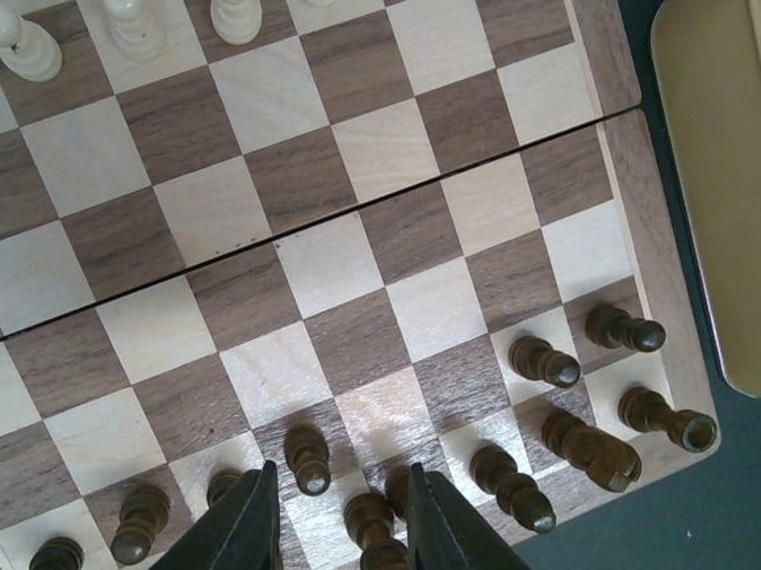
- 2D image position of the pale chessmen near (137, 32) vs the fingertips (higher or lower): higher
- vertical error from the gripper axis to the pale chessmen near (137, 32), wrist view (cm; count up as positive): 8.2
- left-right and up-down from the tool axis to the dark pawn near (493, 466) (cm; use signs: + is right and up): 5.2, -5.6
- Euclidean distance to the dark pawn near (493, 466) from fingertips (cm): 10.5
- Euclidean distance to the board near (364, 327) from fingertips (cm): 9.0
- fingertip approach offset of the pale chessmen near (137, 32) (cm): 9.5
